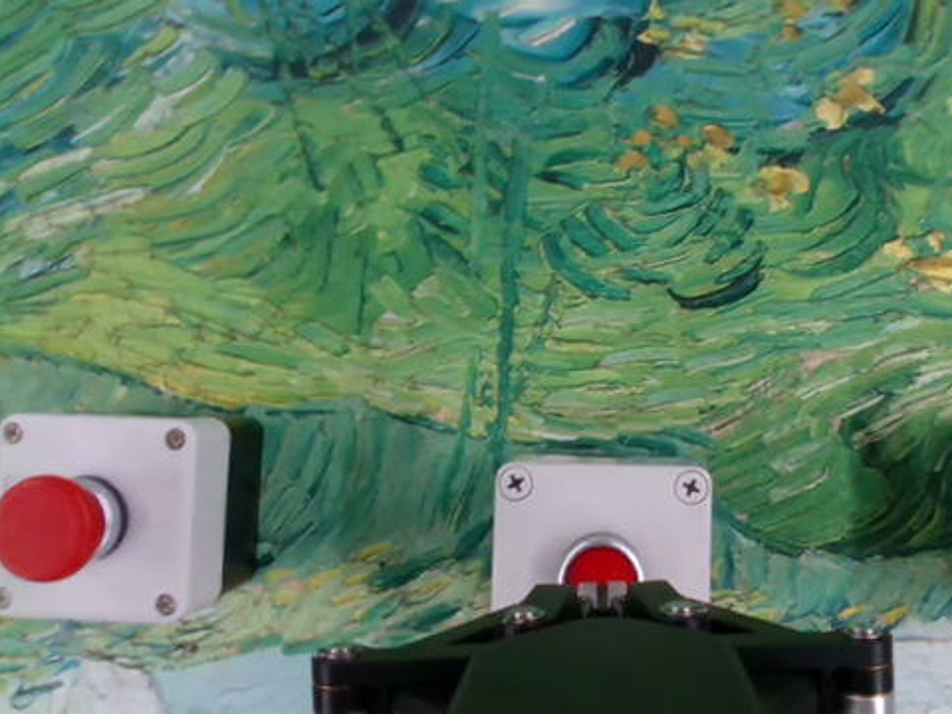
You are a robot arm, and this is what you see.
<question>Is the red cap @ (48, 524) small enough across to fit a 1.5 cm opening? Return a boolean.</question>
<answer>False</answer>
